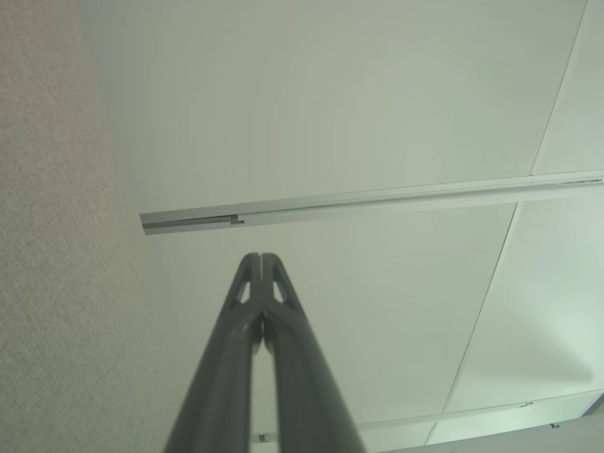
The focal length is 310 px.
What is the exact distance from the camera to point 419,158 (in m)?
0.790

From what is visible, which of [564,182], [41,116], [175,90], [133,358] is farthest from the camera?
[564,182]

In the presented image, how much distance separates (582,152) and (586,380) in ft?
3.344

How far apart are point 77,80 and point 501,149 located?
0.900 m

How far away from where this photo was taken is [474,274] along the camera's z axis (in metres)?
0.987

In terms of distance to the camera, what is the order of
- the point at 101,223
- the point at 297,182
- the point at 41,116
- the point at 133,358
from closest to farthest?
1. the point at 41,116
2. the point at 101,223
3. the point at 133,358
4. the point at 297,182

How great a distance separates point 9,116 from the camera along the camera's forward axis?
0.163 meters

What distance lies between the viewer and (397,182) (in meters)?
0.810

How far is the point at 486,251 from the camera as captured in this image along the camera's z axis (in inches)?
37.49

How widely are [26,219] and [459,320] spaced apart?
1.188 m

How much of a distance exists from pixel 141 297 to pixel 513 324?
118.7 centimetres

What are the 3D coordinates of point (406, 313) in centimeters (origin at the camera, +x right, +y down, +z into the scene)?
(33.6, 27.9, 101.2)

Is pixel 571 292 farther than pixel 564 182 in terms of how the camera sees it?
Yes

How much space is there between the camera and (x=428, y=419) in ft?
4.302

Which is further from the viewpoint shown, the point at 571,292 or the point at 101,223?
the point at 571,292

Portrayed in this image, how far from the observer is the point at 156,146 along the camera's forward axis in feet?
2.105

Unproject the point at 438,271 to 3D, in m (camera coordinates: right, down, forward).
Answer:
(0.408, 0.136, 0.956)

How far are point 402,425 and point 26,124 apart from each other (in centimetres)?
157.1

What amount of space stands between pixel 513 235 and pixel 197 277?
901mm

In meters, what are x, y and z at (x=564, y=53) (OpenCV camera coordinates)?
(0.559, -0.370, 0.697)

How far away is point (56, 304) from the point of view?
7.31 inches

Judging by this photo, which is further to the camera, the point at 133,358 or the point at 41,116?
the point at 133,358

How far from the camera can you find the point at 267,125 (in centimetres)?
67.6
